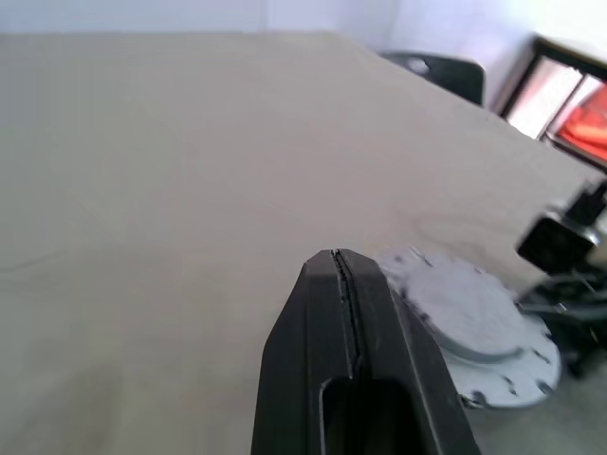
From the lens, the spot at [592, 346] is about 21.4 cm away.
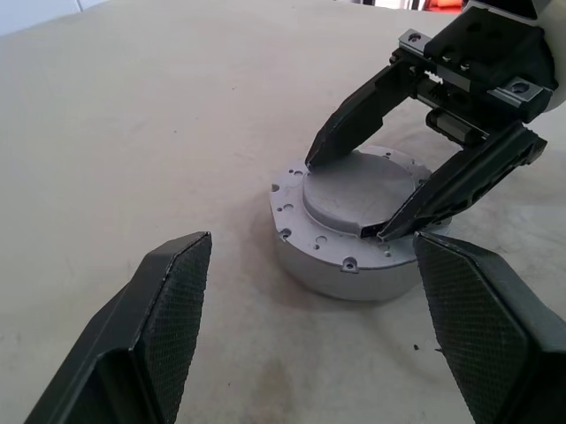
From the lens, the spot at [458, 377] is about 7.7 cm away.
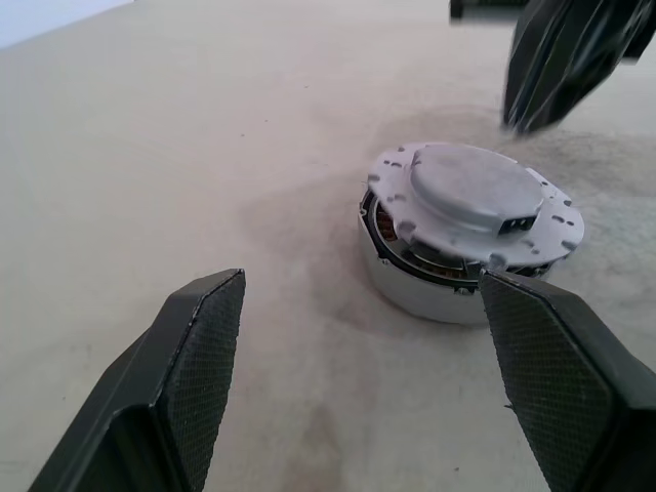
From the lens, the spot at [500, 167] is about 15.3 cm away.
